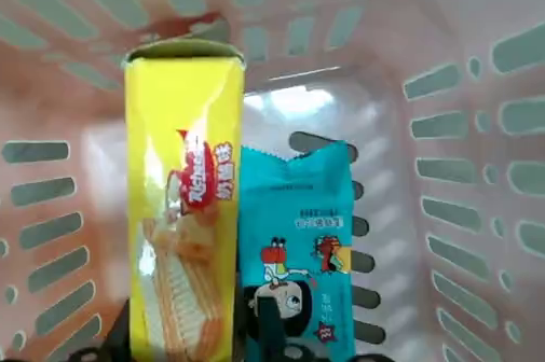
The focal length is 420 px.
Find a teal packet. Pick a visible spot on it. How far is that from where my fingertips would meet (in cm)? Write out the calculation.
Where the fingertips would meet: at (205, 313), depth ≈ 15.6 cm
Teal packet: at (297, 200), depth ≈ 17.5 cm
Ahead = object depth - fingertip depth = 17.5 - 15.6 = 1.9 cm
Right of the fingertips ≈ 3.8 cm
Down from the fingertips ≈ -4.1 cm
Straight-line distance = √(ahead² + right² + down²) = √(1.9² + 3.8² + (-4.1)²) = 5.9 cm
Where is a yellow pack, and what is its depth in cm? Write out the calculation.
Pixel: (185, 84)
Opposite edges: (128, 232), (235, 232)
Size in pixels = 235 - 128 = 107 px
True size ≈ 2.9 cm
Distance from the camera = focal length × true size / size in pixels = 420 × 2.9 / 107 = 11.4 cm
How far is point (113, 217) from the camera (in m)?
0.21
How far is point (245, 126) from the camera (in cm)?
20.7
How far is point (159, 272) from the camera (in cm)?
11.3
